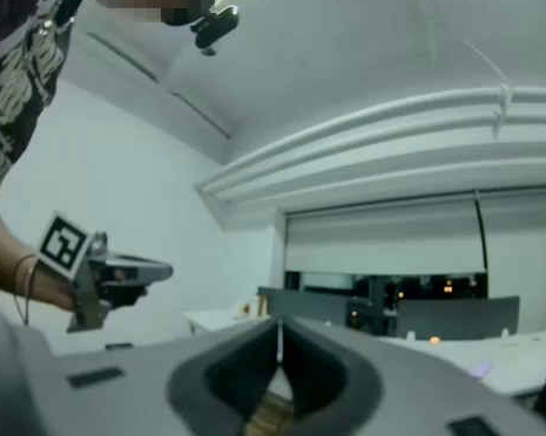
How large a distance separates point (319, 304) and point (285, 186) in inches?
43.72

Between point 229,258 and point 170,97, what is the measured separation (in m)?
2.184

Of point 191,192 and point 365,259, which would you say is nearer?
point 365,259

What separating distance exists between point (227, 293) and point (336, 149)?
5.835 feet

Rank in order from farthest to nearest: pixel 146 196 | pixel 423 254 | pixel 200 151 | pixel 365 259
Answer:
pixel 200 151 > pixel 146 196 > pixel 365 259 > pixel 423 254

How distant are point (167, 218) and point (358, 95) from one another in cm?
230.8

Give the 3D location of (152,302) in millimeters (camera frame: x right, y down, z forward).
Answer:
(-1144, 772, 1368)

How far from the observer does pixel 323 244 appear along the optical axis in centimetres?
158.1

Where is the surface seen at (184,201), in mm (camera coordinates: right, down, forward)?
(-968, -199, 1854)

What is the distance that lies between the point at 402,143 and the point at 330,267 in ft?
3.810

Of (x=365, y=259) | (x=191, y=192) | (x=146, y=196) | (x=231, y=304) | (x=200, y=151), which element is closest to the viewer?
(x=365, y=259)

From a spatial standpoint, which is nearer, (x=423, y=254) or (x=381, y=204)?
(x=423, y=254)

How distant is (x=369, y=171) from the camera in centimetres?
130.3

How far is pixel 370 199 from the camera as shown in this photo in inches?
53.53

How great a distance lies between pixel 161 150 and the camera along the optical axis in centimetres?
169.9

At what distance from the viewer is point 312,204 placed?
1601 millimetres

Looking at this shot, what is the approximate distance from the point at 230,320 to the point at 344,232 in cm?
118.3

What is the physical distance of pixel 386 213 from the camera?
130.7 centimetres

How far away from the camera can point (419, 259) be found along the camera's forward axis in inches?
41.34

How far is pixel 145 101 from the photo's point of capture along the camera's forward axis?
1.627m

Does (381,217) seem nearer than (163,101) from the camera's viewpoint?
Yes

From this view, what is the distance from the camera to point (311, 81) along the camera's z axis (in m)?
1.801

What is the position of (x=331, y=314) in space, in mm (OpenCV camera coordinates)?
(402, 658, 1068)
